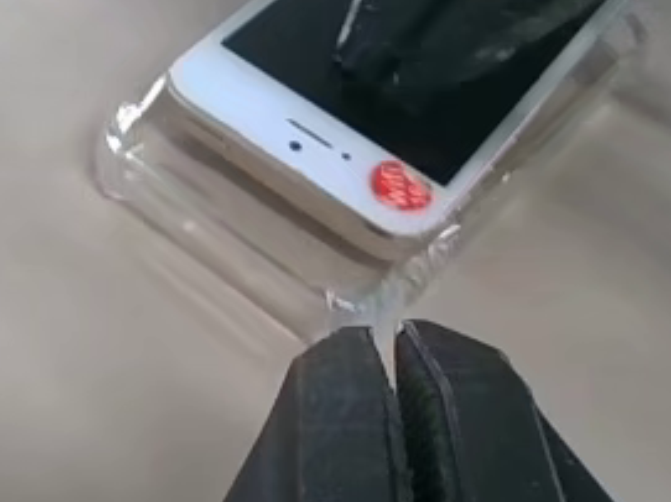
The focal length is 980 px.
Prompt: Tell me if the red sticker at 402,186 is nearer to the camera than 9 centimeters.
Response: no

Prompt: Please tell me the depth of the spot at pixel 120,105 as seen from the camera. In centimetres, please. Roughly is fine. Leave out the unit.
Response: 18

Prompt: What's the depth of the phone at 328,134 in this frame? In centimetres, please. Roughly is fine. Leave out the unit.
Response: 17

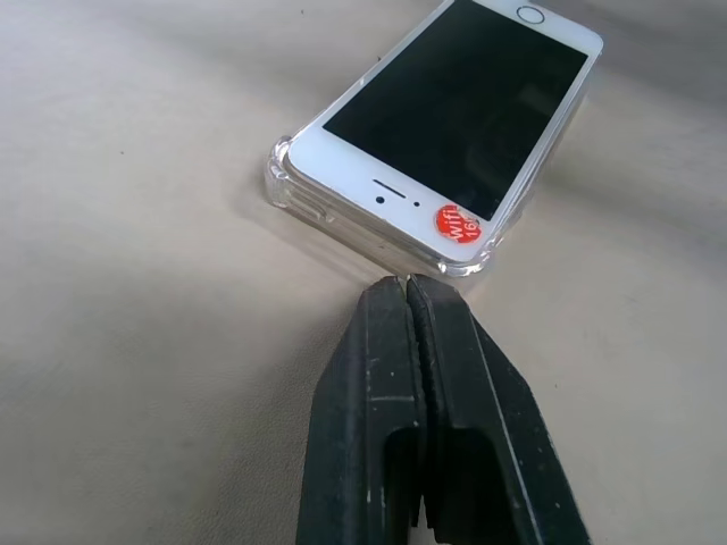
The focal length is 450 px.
Prompt: Tell me if the spot at pixel 524,120 is nearer to the camera than 31 centimeters.
Response: yes

Prompt: Please tell me the depth of the spot at pixel 128,103 as seen from the camera. In centimetres, please. Roughly is fine. Leave out the unit.
Response: 12

Prompt: What's the depth of the spot at pixel 169,514 in this frame? In centimetres, please. Roughly is fine. Leave out the unit.
Response: 8

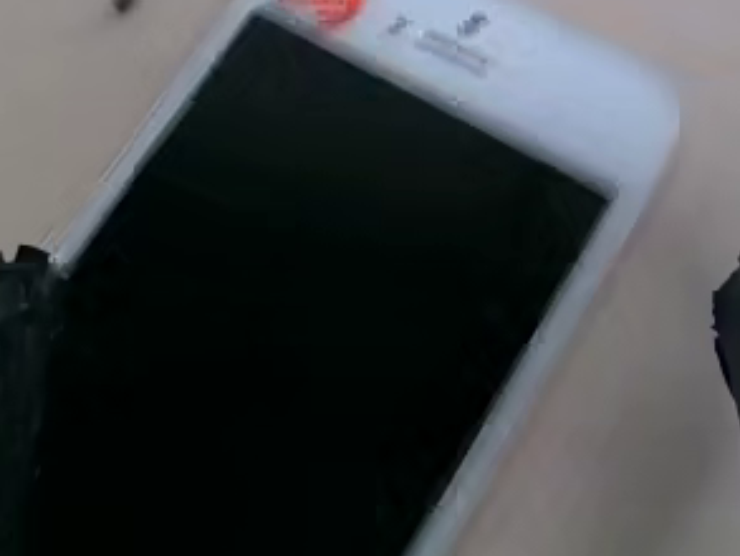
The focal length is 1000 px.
Prompt: Tell me if the spot at pixel 228,165 is nearer to the camera than 30 centimeters.
Response: yes

Prompt: Please tell me the depth of the spot at pixel 339,102 as seen from the camera. In centimetres, please. Roughly is fine. Leave out the unit.
Response: 12

Prompt: What's the depth of the spot at pixel 637,276 in this frame? In centimetres, please. Roughly is fine. Leave out the unit.
Response: 11

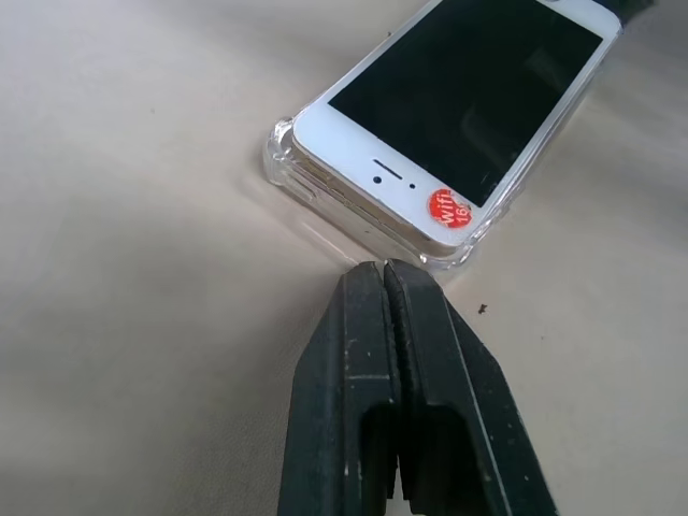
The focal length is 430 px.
Prompt: Tell me if the spot at pixel 449,233 is nearer to the camera than 20 centimeters.
Response: yes

Prompt: Please tell me the depth of the small red sticker at 448,208 as seen from the camera. In centimetres, please. Roughly is fine. Leave out the unit.
Response: 11

Prompt: What's the depth of the spot at pixel 234,213 in this frame? In centimetres, please. Roughly is fine. Leave out the unit.
Response: 11

